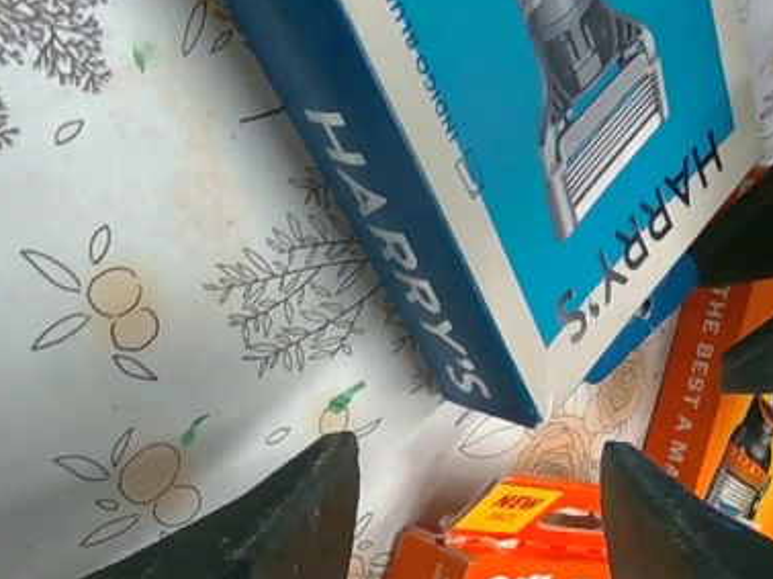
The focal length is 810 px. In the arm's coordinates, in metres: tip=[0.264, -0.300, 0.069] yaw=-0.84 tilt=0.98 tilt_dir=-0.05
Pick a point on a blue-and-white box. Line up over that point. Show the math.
Blue-and-white box: pixel (497, 43)
Where the gripper would land: (322, 401)
Error right in the image: about 0.016 m
Error up in the image: about 0.075 m
Image right, in the arm's axes = (cos(yaw), sin(yaw)) = (cos(-0.84), sin(-0.84)) = (0.667, -0.745)
Image up, in the arm's axes = (-sin(yaw), cos(yaw)) = (0.745, 0.667)
Move = error right * image right + error up * image up = 0.016 * (0.667, -0.745) + 0.075 * (0.745, 0.667) = (0.067, 0.038) m
Target = tip + move = (0.264, -0.300) + (0.067, 0.038) = (0.331, -0.262) m
Length of the move = sqrt(0.067^2 + 0.038^2) = 0.077 m
Lined up before moving (within 0.02 m)? 0.077 >= 0.02, so no
